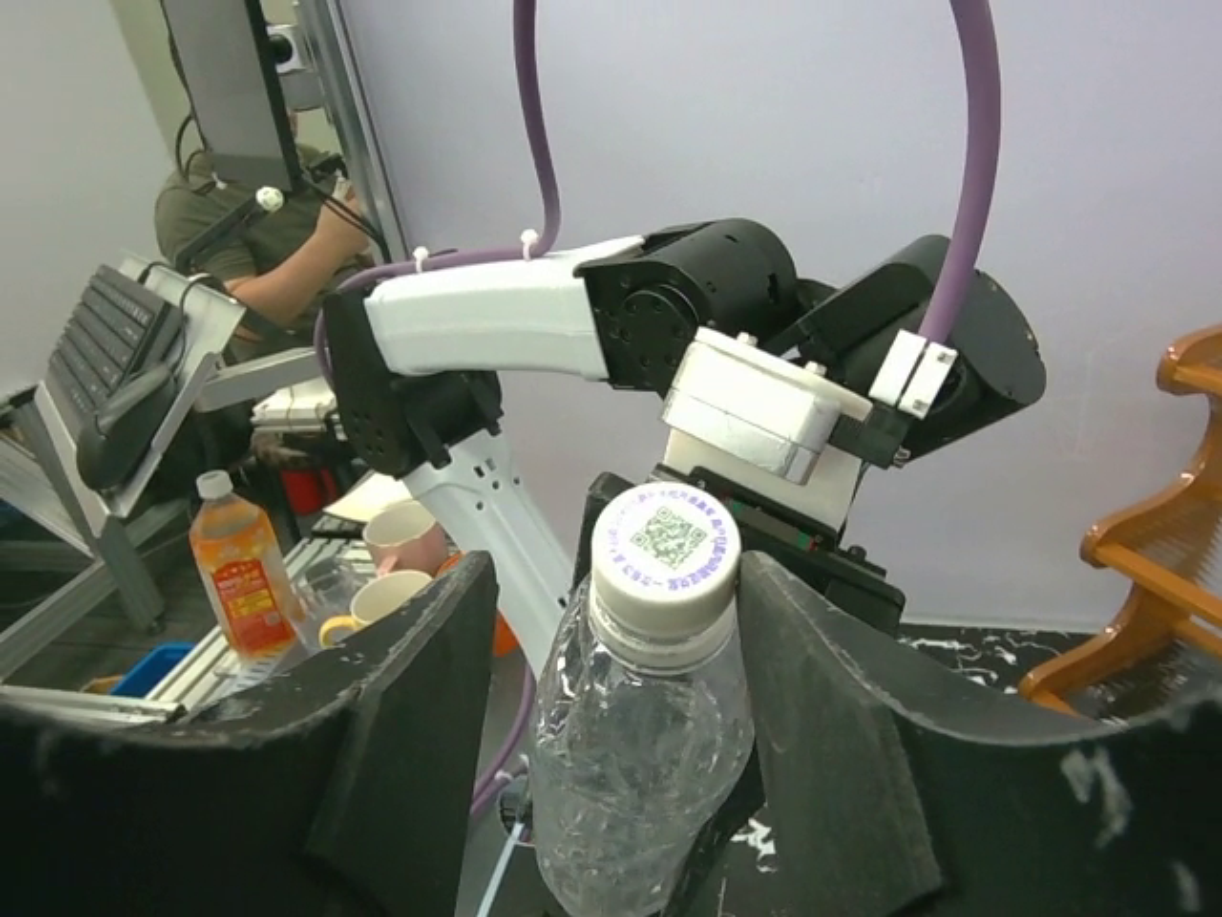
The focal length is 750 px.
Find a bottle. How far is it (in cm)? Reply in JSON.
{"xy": [235, 545], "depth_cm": 76.9}
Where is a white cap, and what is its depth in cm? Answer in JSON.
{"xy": [669, 545], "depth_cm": 14.5}
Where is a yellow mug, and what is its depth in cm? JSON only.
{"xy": [384, 593], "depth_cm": 73.3}
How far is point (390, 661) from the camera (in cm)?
8.9
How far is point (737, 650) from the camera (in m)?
0.161
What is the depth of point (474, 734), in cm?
12.5
